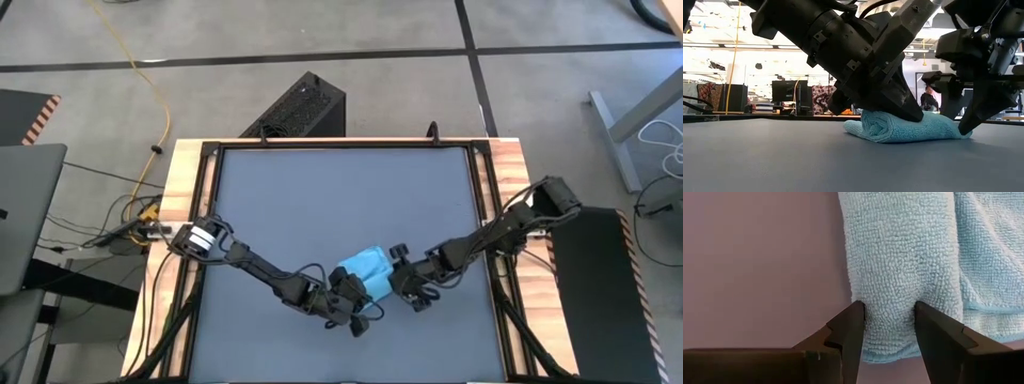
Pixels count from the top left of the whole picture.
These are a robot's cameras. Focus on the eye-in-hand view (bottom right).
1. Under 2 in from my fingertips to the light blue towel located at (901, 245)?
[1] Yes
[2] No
1
